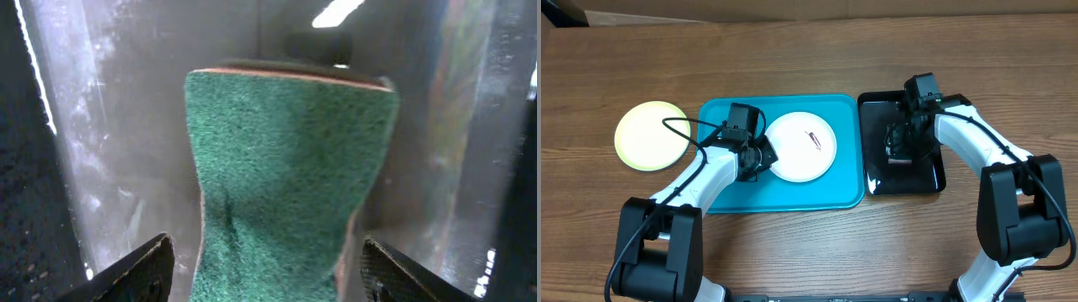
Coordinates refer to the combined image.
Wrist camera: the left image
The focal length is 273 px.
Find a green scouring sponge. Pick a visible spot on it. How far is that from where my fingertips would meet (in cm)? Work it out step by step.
Where the fingertips would meet: at (265, 249), depth ≈ 9.5 cm
Green scouring sponge: at (289, 168), depth ≈ 7.5 cm
Ahead = object depth - fingertip depth = 7.5 - 9.5 = -2.0 cm
Right of the fingertips ≈ 0.7 cm
Down from the fingertips ≈ -3.0 cm
Straight-line distance = √(ahead² + right² + down²) = √((-2.0)² + 0.7² + (-3.0)²) = 3.7 cm
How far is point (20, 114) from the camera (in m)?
0.100
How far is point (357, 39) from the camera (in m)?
0.088
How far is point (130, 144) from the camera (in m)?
0.110
